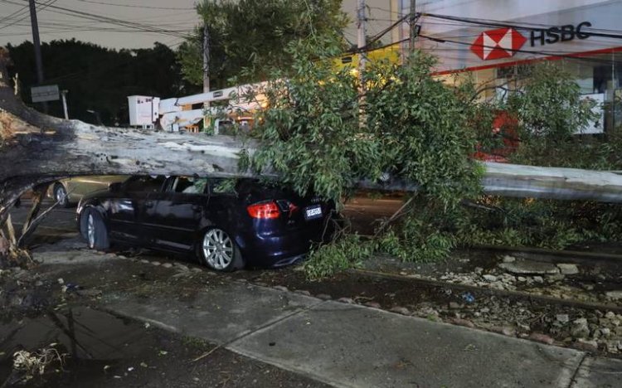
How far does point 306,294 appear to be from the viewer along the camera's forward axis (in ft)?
18.7

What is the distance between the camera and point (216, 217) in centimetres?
680

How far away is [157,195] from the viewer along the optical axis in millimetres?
7680

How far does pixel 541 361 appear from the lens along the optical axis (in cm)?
380

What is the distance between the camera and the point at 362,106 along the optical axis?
20.6 feet

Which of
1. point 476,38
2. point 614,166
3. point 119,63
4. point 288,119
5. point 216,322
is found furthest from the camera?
point 119,63

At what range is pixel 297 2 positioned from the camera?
66.8ft

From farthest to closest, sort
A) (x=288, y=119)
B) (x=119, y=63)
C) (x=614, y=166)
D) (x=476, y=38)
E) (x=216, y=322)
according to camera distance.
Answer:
(x=119, y=63) → (x=476, y=38) → (x=614, y=166) → (x=288, y=119) → (x=216, y=322)

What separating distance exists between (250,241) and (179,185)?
1.69 meters

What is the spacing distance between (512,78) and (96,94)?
137 ft

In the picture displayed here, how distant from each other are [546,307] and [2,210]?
643 centimetres

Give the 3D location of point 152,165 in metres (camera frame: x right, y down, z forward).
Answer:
(-1.95, -0.35, 6.41)

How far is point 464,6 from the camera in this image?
1653 cm

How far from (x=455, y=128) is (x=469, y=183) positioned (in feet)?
2.21

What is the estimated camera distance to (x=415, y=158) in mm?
6156

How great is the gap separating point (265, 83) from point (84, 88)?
43.5m

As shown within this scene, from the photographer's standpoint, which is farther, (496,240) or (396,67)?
(496,240)

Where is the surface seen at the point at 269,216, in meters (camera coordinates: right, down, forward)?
(-0.51, 0.29, 6.52)

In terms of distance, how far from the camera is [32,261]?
7238mm

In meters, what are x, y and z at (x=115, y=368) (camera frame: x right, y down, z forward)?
(-1.51, 1.35, 4.03)

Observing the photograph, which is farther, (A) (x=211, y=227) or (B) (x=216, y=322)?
(A) (x=211, y=227)

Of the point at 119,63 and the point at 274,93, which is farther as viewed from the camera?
the point at 119,63

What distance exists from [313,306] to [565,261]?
147 inches
